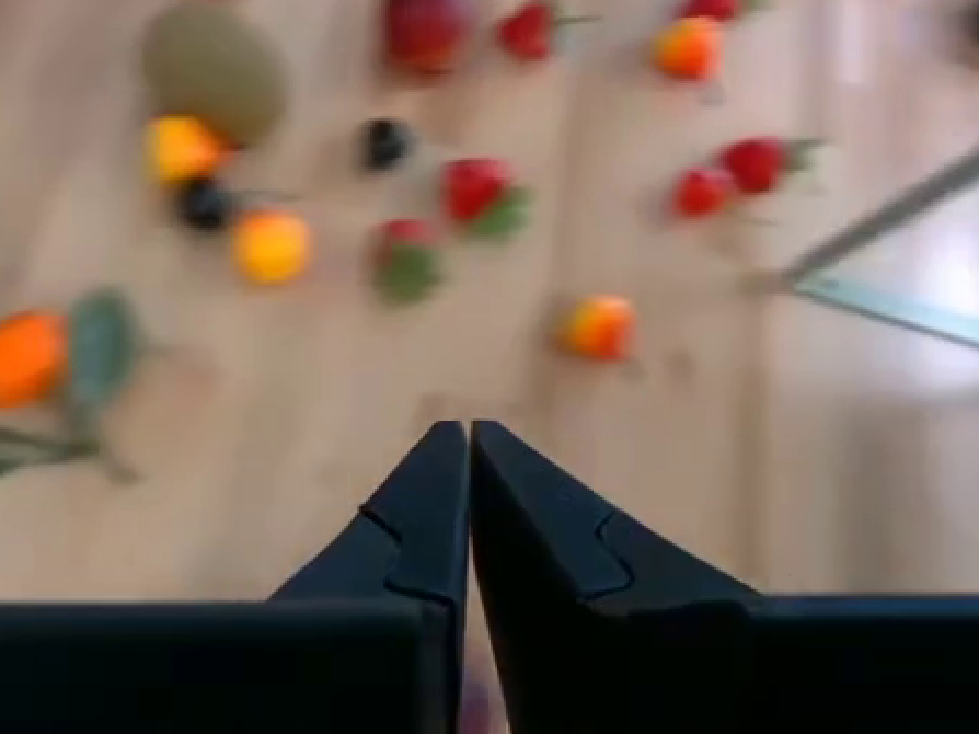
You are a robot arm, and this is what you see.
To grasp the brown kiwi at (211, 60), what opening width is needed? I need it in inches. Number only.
2.5

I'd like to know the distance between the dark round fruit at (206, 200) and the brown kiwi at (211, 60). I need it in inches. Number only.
2.3

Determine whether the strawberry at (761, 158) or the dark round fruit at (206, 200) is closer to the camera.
dark round fruit

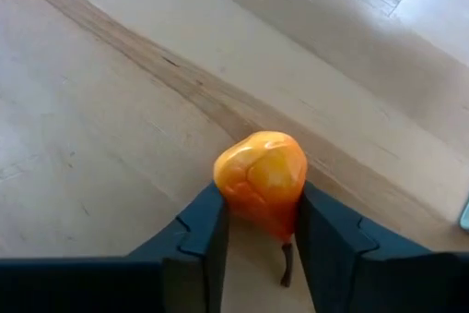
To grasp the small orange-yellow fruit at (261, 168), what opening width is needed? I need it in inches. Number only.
1.1

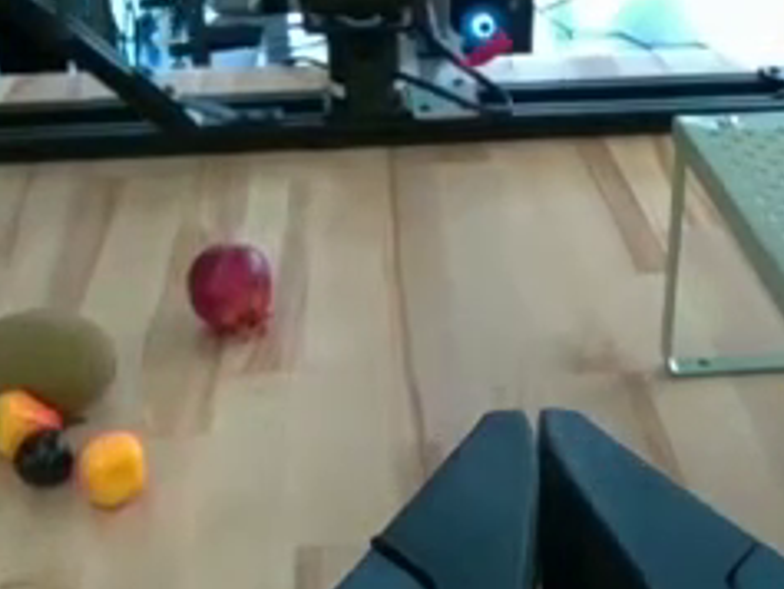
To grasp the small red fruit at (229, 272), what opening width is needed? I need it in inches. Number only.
1.7

